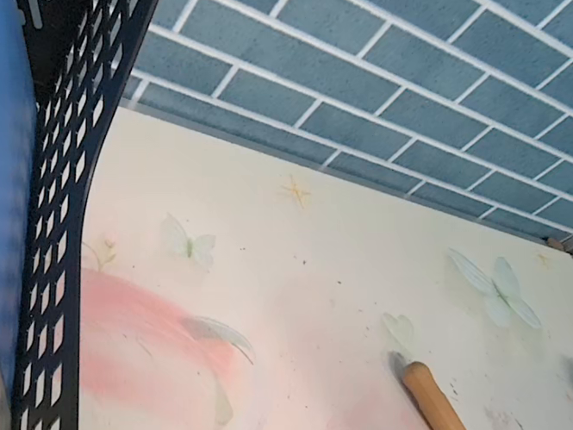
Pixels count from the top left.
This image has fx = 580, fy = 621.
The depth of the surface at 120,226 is 361 millimetres.
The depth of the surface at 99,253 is 339 millimetres.
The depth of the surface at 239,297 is 394 millimetres.
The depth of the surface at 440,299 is 550 millimetres.
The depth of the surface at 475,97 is 583 millimetres.
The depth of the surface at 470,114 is 598 millimetres.
